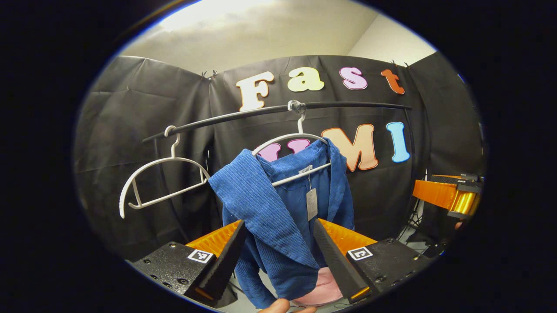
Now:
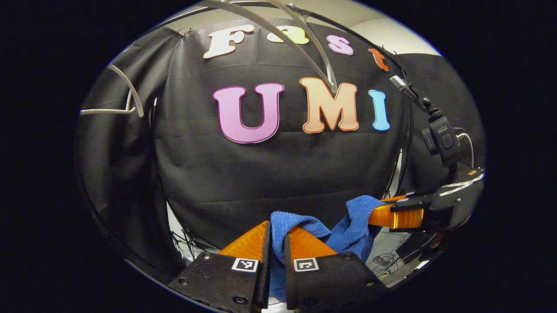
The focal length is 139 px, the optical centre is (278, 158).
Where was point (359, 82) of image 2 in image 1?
[376, 119]
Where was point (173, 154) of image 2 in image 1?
hidden
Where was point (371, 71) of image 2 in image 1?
[387, 101]
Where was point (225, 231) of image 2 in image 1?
hidden
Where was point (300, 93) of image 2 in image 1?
[324, 144]
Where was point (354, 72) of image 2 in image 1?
[370, 110]
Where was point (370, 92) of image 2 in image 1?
[387, 126]
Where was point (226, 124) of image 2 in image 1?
hidden
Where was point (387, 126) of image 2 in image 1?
[406, 156]
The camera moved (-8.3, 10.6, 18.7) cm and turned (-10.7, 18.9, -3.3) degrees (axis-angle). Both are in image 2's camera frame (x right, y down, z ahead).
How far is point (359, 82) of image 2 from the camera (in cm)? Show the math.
In image 1: (376, 119)
Lens distortion: too large to triangulate
Depth by eye ~ 56.8 cm
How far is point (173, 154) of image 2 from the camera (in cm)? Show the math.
In image 1: hidden, so can't triangulate
Depth by eye ~ 54.5 cm
